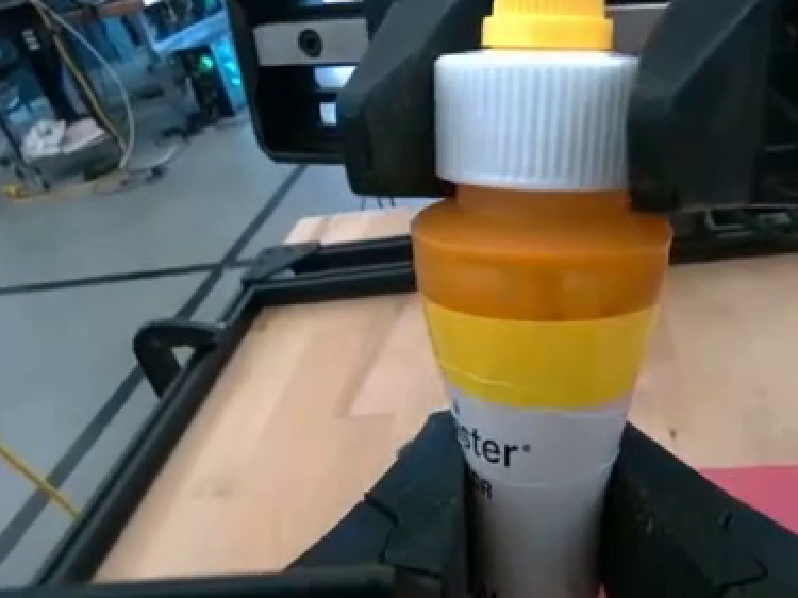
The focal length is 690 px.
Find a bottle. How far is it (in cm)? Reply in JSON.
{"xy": [539, 256], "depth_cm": 7.0}
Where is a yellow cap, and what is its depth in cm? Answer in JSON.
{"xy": [550, 15], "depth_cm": 7.1}
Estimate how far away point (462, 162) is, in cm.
7.3
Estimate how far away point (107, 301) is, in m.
2.730
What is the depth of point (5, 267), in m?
3.229
